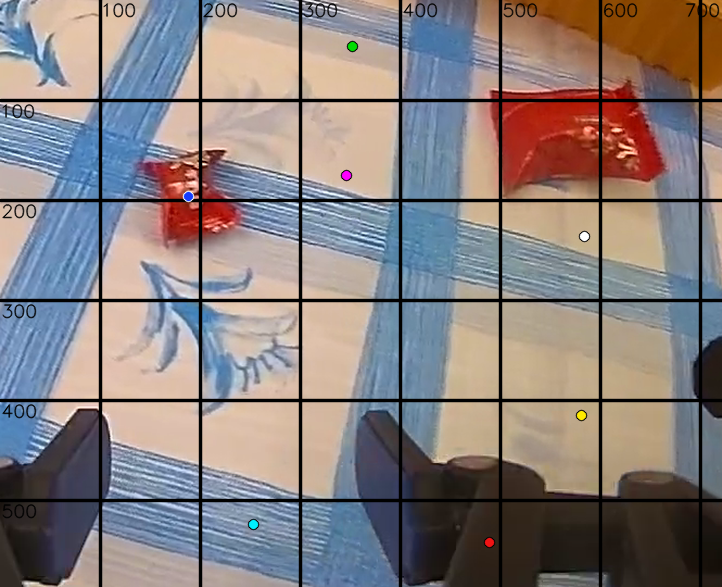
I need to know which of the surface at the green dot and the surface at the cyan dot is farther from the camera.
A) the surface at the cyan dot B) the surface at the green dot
B

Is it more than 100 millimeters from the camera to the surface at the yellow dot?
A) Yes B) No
A

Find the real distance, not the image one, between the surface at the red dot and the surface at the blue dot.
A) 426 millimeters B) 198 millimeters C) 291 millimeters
B

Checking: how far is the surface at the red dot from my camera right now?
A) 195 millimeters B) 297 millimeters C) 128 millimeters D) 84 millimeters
D

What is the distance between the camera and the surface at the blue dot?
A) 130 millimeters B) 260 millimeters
B

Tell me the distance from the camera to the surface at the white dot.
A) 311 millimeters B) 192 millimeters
A

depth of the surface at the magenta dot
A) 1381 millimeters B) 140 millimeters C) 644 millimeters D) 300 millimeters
D

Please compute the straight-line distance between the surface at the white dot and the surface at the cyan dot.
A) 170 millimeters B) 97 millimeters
A

